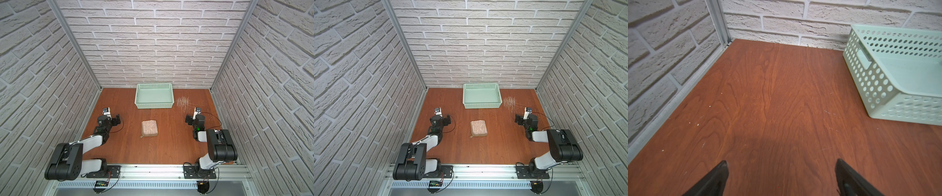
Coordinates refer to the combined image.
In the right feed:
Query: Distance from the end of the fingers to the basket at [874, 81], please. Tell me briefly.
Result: Measured from the fingertips, the basket at [874, 81] is 23.1 centimetres away.
